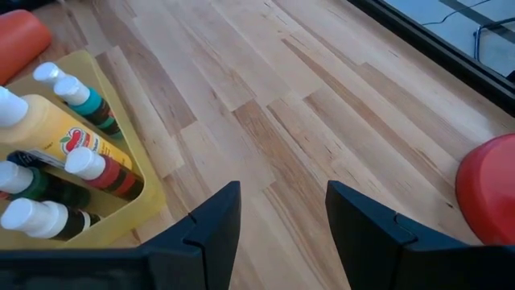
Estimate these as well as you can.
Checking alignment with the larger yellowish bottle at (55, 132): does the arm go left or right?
My answer: left.
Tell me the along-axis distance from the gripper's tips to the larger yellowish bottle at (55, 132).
Still 12.4 cm.
